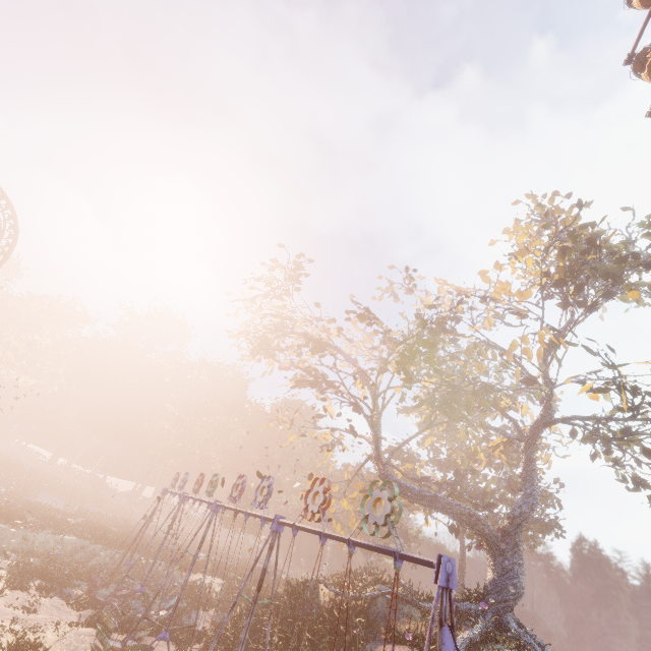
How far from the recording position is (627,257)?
70.5 ft

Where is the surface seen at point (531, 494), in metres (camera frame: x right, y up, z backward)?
(12.24, -10.06, -19.34)

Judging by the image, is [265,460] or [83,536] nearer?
[83,536]

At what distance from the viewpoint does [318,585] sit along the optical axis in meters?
17.4

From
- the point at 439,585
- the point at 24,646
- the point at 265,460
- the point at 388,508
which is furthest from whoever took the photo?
the point at 265,460

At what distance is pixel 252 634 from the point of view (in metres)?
16.8

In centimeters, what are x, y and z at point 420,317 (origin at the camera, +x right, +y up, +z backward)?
(741, 59, -2536)

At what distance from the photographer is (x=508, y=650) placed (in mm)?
13602

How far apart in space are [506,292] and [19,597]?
3464cm

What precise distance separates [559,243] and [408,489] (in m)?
19.7

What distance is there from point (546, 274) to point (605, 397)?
10.9 metres

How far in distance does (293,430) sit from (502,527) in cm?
4915

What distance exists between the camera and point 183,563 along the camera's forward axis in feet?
95.2

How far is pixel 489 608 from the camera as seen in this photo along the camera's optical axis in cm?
1678

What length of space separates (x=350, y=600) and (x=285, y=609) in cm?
337

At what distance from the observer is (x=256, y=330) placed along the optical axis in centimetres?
3422

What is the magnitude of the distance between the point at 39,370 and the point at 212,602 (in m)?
59.4

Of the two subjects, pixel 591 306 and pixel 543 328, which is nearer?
pixel 543 328

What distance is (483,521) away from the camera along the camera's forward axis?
19.5 meters

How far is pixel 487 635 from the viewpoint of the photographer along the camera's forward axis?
15.1m

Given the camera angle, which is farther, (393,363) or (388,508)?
(393,363)

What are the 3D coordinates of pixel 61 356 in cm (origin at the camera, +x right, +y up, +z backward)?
(-4891, -575, -6031)

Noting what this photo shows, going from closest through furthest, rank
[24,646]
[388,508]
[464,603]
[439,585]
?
1. [439,585]
2. [388,508]
3. [24,646]
4. [464,603]
